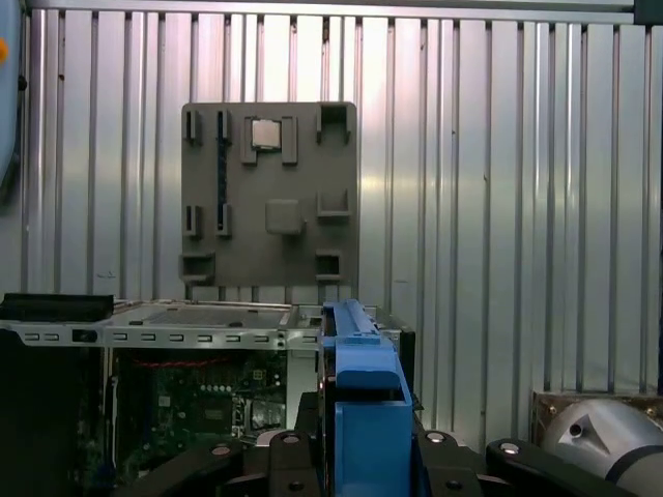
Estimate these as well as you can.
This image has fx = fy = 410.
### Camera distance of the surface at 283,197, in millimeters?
Its depth is about 488 millimeters.

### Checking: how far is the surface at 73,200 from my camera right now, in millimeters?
493 millimeters.

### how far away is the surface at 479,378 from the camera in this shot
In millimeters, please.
The camera is 501 millimeters from the surface at 479,378.

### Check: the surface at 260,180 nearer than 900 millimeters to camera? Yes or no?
Yes

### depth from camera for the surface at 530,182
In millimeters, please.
The camera is 503 millimeters from the surface at 530,182.

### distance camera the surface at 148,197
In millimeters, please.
Its depth is about 494 millimeters.

